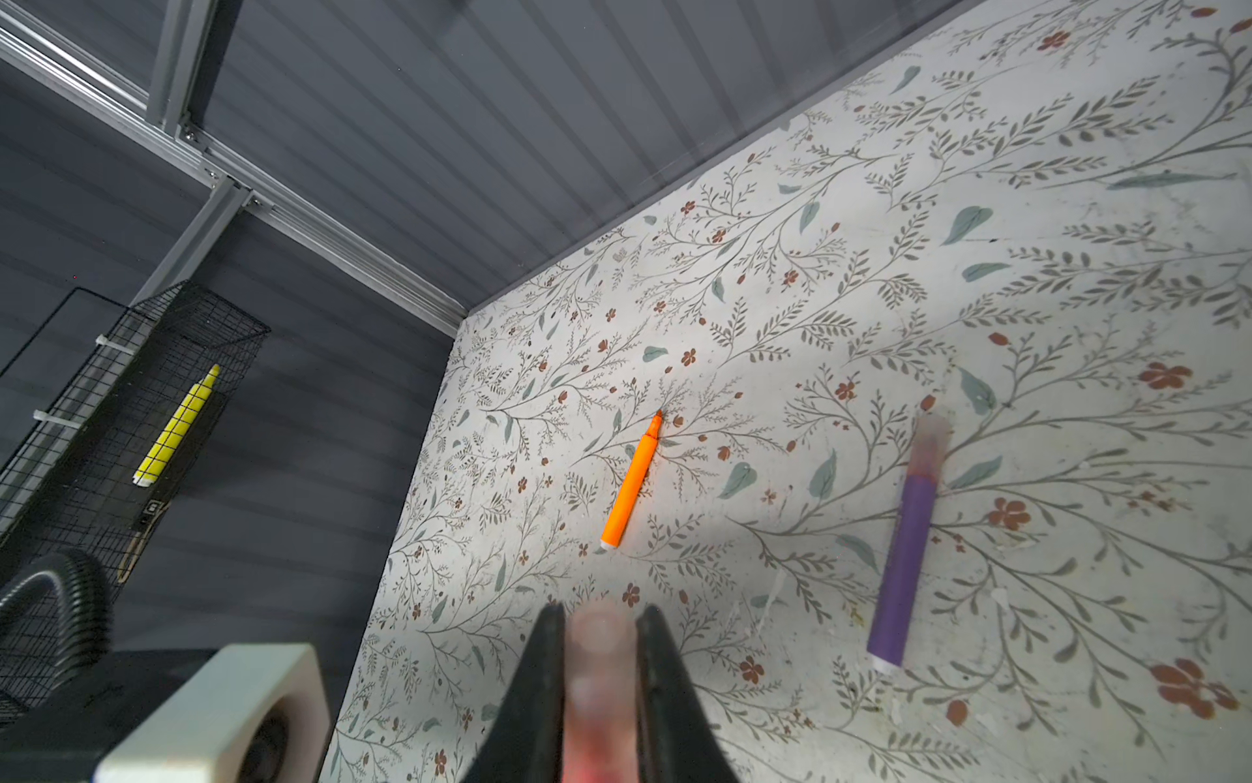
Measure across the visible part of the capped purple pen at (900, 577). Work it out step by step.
Real size ≈ 13.6 cm
Edges: (881, 670), (935, 413)
Size in the image = sqrt((935 - 881)^2 + (670 - 413)^2) = 263 px
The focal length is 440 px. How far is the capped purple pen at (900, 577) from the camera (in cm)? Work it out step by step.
Distance from the camera = focal length * real size / size in the image = 440 * 13.6 / 263 = 22.8 cm
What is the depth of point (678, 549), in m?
0.34
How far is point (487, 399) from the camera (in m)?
0.64
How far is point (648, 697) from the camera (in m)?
0.06
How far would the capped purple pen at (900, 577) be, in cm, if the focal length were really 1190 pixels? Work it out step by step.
Distance from the camera = focal length * real size / size in the image = 1190 * 13.6 / 263 = 61.5 cm
